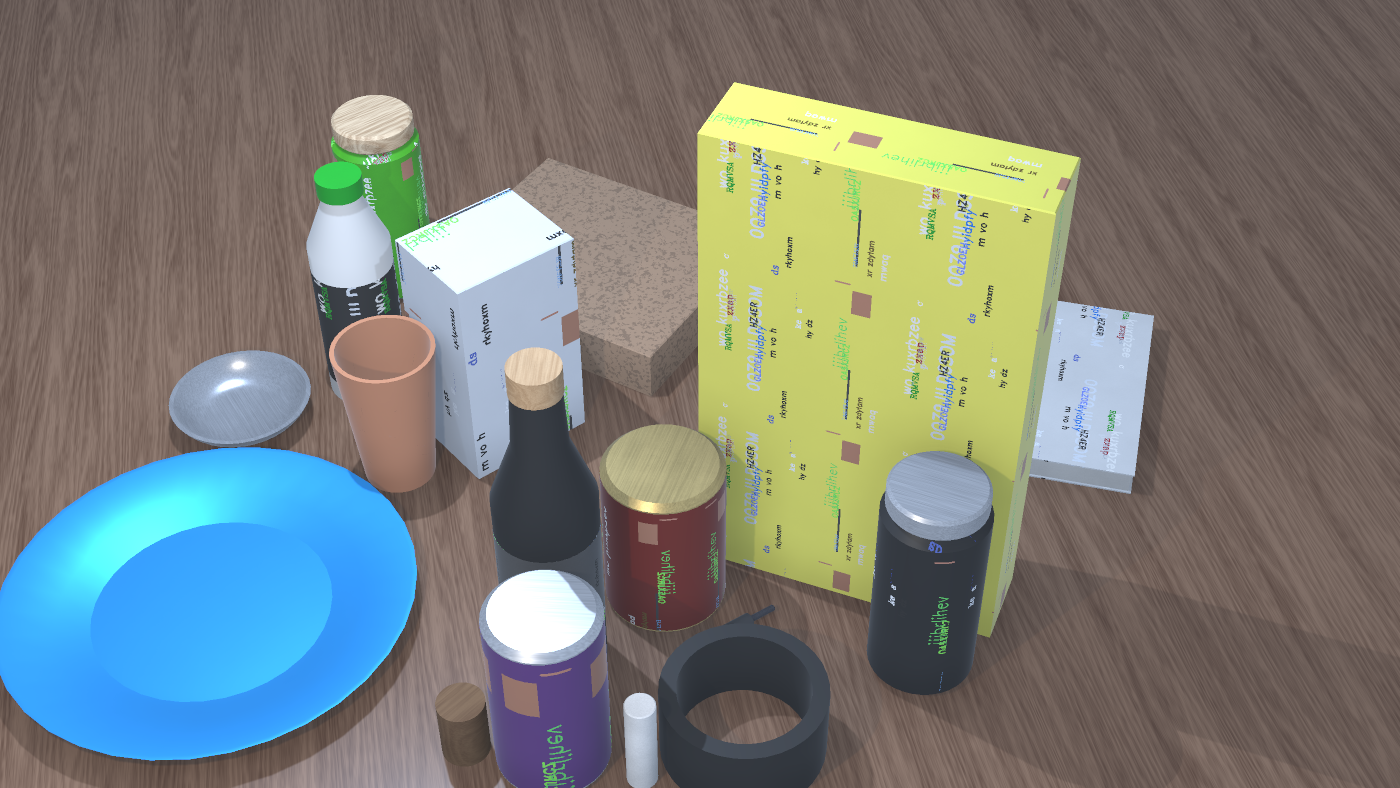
Identify whichever of the can located at <664, 526> and the bowl located at <240, 398> lies farther from the camera.
Answer: the bowl
Identify whichever of the cup located at <393, 404> and point <829, 84> lies farther from the camera.
Answer: point <829, 84>
Identify whichever of point <1339, 155> and point <92, 667> lies farther from the camera.
Answer: point <1339, 155>
Depth reading at point <306, 673> (inches)?
Answer: 42.8 inches
Length of the straight line joining point <577, 569> and the can located at <664, 526> (inches)?
Answer: 2.5 inches
How far back from the lens is point <706, 754> (inches)?
Answer: 39.3 inches
From the camera's point of view, is point <577, 569> more than 20 inches away?
Answer: yes
